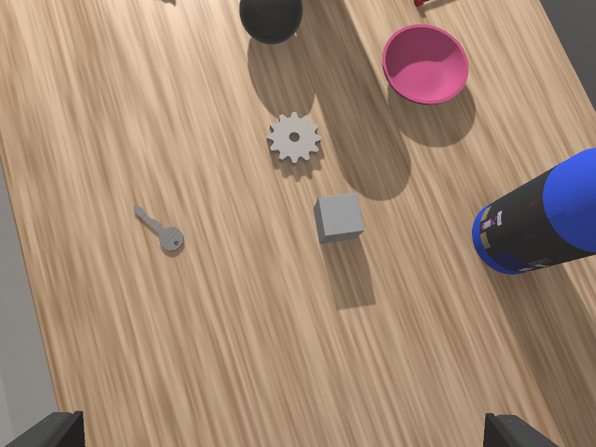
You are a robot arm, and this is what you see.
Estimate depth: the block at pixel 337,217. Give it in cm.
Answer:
39.1 cm
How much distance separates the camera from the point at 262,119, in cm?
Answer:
43.9 cm
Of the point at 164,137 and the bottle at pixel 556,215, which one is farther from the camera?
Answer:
The point at 164,137
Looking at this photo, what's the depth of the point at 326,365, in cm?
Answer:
39.3 cm
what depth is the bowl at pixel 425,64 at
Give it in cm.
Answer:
46.5 cm
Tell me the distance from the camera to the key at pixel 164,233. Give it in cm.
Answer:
40.2 cm
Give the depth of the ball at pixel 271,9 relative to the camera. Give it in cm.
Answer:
40.8 cm
